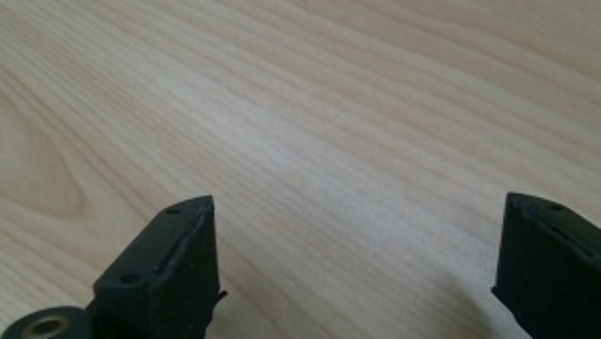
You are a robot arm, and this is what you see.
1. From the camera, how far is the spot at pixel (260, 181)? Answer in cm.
Roughly 12.6 cm.
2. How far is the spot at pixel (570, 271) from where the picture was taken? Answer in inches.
Roughly 2.7 in.
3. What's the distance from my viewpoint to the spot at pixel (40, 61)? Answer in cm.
Roughly 15.0 cm.
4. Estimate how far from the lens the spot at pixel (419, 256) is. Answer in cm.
Roughly 11.5 cm.
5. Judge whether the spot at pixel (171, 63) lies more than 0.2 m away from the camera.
Nope.
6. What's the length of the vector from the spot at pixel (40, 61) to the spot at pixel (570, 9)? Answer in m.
Roughly 0.186 m.
